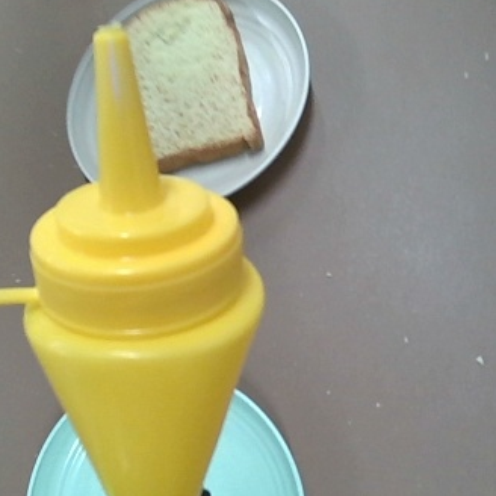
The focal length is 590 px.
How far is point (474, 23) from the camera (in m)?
0.42
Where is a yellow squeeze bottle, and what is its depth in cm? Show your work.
Position in the image: (142, 321)
Endpoints: (25, 322), (237, 375)
Size in pixels = √((237 − 25)² + (375 − 322)²) = 219 px
Physical size ≈ 4.0 cm
Depth = focal length × physical size ÷ size in pixels = 590 × 4.0 ÷ 219 = 10.8 cm
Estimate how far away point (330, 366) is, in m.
0.39
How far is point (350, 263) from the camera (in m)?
0.41
